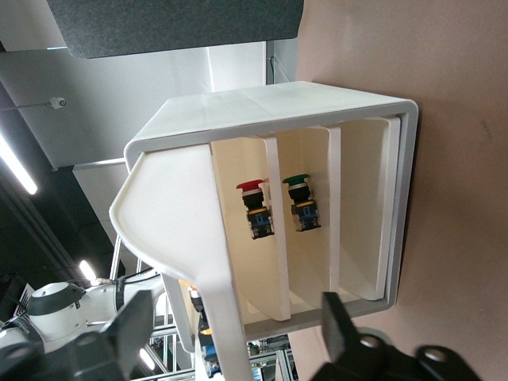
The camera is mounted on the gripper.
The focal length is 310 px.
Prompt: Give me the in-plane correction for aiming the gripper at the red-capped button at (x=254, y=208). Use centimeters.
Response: 0.7 cm to the right, then 2.1 cm up

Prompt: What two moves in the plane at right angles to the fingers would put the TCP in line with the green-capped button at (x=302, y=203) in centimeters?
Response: 7.2 cm to the right, then 2.6 cm up

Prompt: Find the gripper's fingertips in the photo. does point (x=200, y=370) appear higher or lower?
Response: lower

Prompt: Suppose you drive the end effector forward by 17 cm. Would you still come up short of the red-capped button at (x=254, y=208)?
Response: yes

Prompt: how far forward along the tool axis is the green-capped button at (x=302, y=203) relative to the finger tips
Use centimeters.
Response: 26.3 cm

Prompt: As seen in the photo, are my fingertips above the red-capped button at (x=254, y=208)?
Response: no

